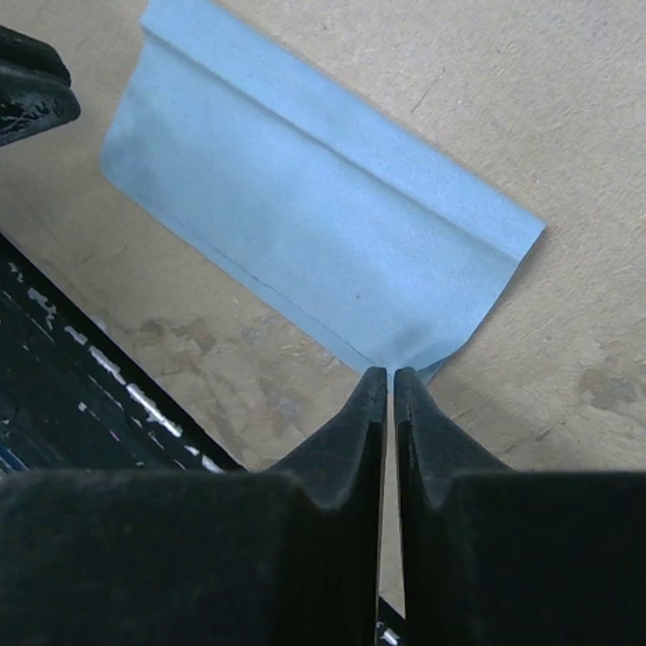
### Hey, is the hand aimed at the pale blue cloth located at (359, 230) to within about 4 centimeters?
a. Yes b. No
a

